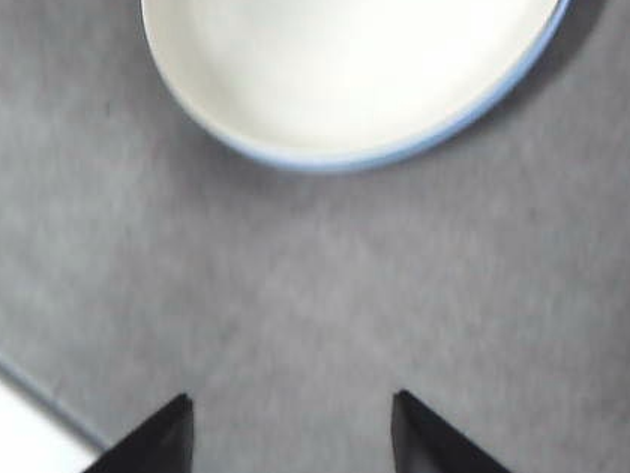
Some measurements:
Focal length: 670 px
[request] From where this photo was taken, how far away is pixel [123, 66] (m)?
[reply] 0.380 m
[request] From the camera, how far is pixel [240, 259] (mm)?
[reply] 328 mm
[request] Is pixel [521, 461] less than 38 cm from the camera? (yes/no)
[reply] Yes
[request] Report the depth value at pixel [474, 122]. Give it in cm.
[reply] 30.2 cm
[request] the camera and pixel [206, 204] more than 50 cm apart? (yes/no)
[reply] No
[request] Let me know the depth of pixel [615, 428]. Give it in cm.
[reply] 25.7 cm
